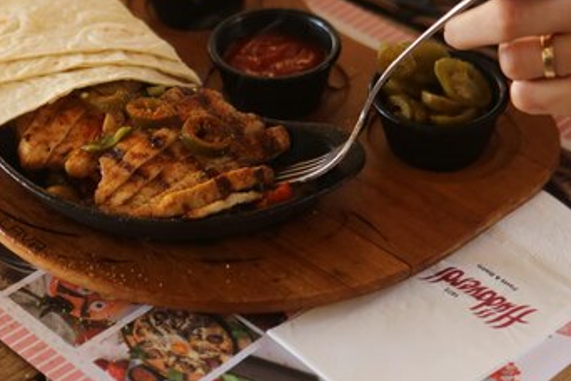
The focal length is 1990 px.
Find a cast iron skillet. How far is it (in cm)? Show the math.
Location: (211, 224)
Opposite edges: (7, 174), (361, 167)
Span in the image = √((361 - 7)² + (174 - 167)²) = 354 px
Physical span ≈ 19.2 cm
Distance from the camera = focal length · physical span / span in the image = 1990 · 19.2 / 354 = 107.9 cm
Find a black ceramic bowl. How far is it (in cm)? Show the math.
Location: (274, 86)
Opposite edges: (209, 54), (331, 67)
Span in the image = √((331 - 209)² + (67 - 54)²) = 123 px
Physical span ≈ 7.4 cm
Distance from the camera = focal length · physical span / span in the image = 1990 · 7.4 / 123 = 119.7 cm
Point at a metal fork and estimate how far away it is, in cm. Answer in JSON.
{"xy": [386, 74], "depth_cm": 115.2}
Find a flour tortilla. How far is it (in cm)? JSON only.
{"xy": [40, 52], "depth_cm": 119.6}
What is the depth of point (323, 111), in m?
1.219
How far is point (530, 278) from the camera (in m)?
1.081
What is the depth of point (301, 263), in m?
1.076
